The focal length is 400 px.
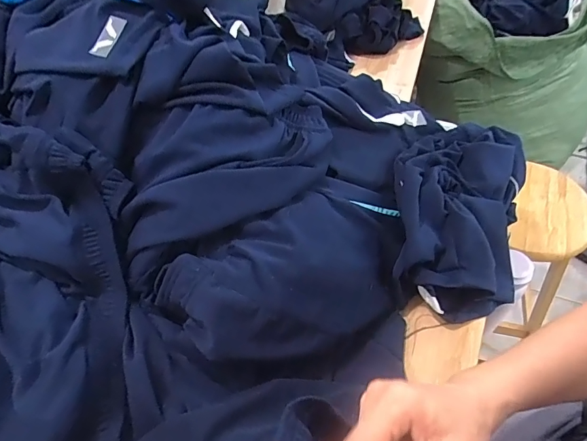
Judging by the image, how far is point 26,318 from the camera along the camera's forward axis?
447 mm

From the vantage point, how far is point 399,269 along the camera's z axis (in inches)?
19.94

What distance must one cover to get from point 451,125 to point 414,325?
1.255 feet

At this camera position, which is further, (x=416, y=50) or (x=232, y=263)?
(x=416, y=50)

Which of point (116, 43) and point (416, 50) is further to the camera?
point (416, 50)

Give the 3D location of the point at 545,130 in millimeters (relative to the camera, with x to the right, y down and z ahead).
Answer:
(978, -349, 1511)

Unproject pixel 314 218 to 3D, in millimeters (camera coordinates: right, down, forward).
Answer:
(27, -2, 501)

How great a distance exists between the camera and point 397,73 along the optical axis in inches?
39.26

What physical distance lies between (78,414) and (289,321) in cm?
23.3

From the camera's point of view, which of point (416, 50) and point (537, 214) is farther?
point (416, 50)

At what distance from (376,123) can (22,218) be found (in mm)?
479

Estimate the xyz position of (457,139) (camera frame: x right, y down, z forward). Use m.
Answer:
(0.254, -0.124, 0.609)

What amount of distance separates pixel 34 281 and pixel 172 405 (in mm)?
206

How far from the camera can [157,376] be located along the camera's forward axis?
44.4cm

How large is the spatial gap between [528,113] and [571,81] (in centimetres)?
18.2

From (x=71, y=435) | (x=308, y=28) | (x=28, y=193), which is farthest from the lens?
(x=308, y=28)

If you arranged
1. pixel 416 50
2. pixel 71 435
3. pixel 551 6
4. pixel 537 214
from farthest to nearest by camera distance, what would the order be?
pixel 551 6, pixel 416 50, pixel 537 214, pixel 71 435

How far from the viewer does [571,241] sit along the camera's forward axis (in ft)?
2.60

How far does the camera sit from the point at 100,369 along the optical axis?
0.44m

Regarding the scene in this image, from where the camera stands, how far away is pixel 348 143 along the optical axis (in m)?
0.58

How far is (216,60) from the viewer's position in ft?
1.57

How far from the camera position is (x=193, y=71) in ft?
1.60

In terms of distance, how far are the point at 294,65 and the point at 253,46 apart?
0.10m
